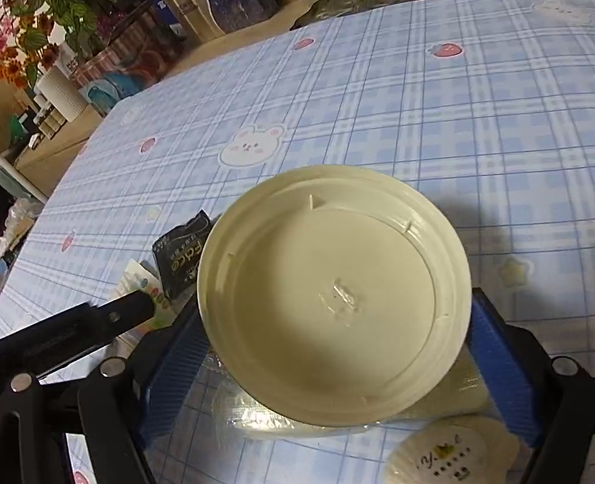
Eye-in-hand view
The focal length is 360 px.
Query: What's the distance to point (326,1) from the camera position? Use a full sentence.
Result: Point (326,1) lies at roughly 0.495 m from the camera.
Query: The shell-shaped packet near (448,465) and point (67,172): which of them is farther from the lens? Use a full sentence.
Result: Of the shell-shaped packet near (448,465) and point (67,172), the one farther from the camera is point (67,172).
Query: the camera and point (298,309) less than 0.2 m apart? (Y/N)
Result: Y.
Query: Estimate depth: the cream plastic lid near (338,300). Use a full sentence.
Result: The z-distance from the camera to the cream plastic lid near (338,300) is 0.118 m.
Query: Point (164,179) is how far from the camera? Use a full sentence.
Result: Seen from the camera, point (164,179) lies at a depth of 0.333 m.
Query: Guess how far point (412,455) is from the lens. Use a full sentence.
Result: From the viewpoint of this photo, point (412,455) is 0.113 m away.
Query: Is the gap between the camera and point (515,212) smaller than 0.3 m? (Y/N)
Result: Y.
Query: In this picture, how far from the camera is point (33,199)? Use a full sentence.
Result: From where the picture was taken, point (33,199) is about 1.343 m away.
